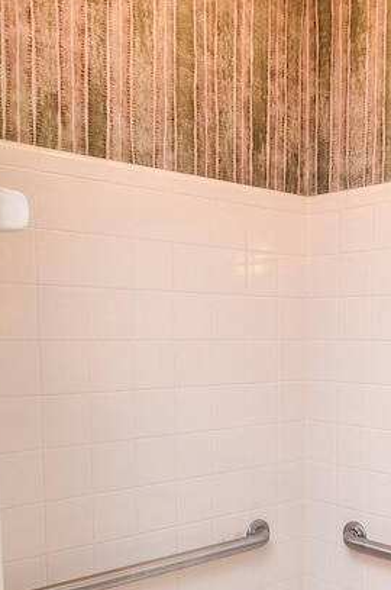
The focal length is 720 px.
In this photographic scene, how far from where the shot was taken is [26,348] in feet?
4.83

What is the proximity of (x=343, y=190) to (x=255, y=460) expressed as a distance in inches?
28.6

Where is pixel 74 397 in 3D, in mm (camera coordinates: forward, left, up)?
(1524, 249, -218)

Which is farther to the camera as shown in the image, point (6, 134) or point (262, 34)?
point (262, 34)

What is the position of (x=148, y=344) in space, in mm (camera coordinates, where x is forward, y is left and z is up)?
(1646, 103, -116)

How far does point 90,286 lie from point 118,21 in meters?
0.56

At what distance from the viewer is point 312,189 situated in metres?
1.99

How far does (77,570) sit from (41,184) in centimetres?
79

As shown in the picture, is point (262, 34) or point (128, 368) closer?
point (128, 368)

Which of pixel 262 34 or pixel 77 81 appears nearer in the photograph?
pixel 77 81

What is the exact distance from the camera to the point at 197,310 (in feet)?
5.69

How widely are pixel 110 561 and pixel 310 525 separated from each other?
626 mm

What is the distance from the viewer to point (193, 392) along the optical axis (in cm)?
171

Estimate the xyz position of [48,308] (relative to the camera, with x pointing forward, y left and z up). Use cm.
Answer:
(151, 29, -3)

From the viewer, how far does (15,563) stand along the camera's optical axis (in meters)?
1.41

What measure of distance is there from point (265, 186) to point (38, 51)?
24.5 inches

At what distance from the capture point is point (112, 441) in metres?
1.57

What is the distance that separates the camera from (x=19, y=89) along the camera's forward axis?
154cm

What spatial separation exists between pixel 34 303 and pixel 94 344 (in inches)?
6.0

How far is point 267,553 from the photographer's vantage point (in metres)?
1.83

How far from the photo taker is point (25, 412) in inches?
57.2
